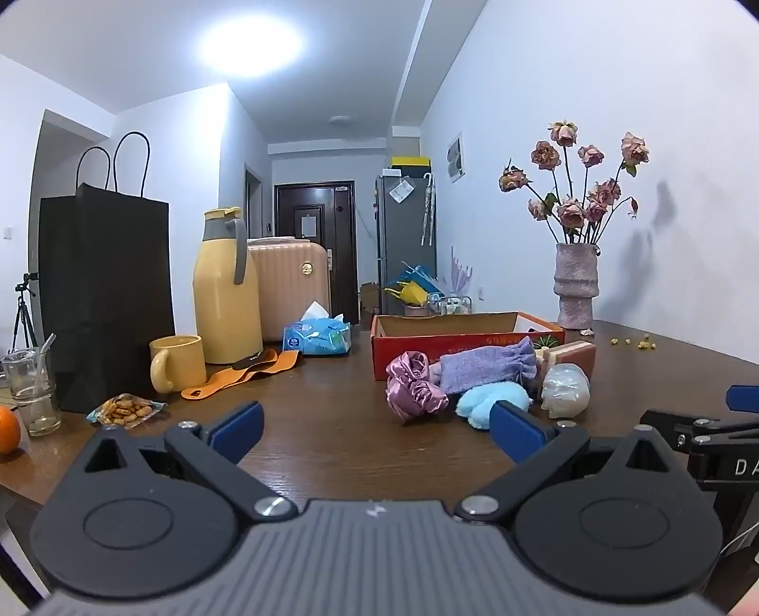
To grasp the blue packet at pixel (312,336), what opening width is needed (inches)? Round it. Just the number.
3
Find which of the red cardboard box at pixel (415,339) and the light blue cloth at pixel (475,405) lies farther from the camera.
red cardboard box
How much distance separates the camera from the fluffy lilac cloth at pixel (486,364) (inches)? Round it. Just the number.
17
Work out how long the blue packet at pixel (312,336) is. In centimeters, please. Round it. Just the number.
14
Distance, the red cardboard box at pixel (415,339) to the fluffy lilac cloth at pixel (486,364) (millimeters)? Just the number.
145
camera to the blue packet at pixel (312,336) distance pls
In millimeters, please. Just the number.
712
